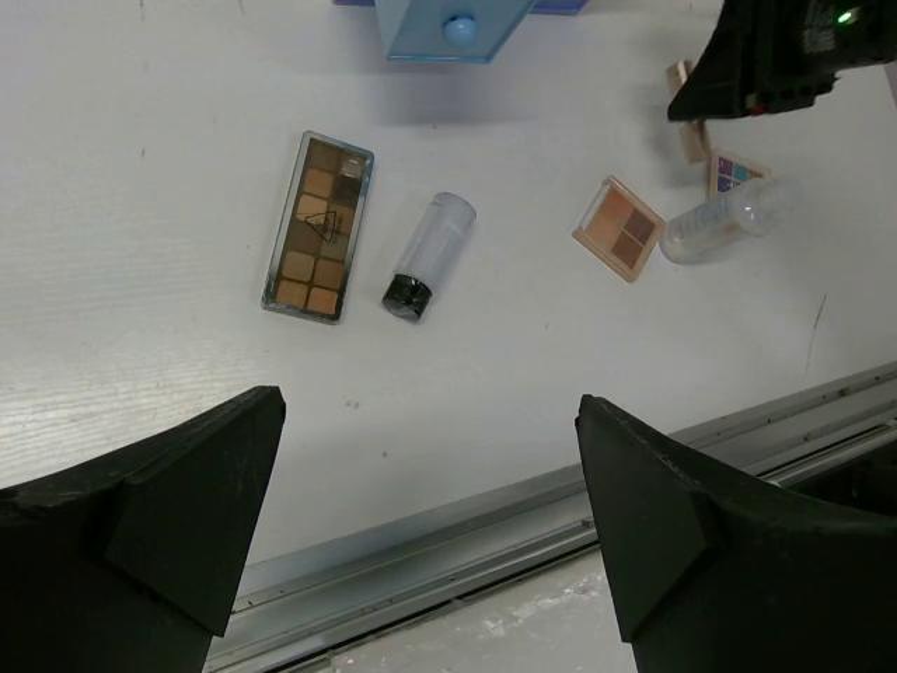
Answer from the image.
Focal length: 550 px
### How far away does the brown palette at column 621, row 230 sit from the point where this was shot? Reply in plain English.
469mm.

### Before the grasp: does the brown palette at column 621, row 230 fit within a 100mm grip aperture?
yep

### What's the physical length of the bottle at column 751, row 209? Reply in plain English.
It comes to about 114mm.

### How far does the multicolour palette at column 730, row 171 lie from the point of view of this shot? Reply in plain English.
529mm from the camera.

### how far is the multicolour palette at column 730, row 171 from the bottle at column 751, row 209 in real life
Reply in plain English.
They're about 150mm apart.

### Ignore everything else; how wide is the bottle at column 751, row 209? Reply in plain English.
Close to 35mm.

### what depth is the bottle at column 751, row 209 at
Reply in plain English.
Depth: 404mm.

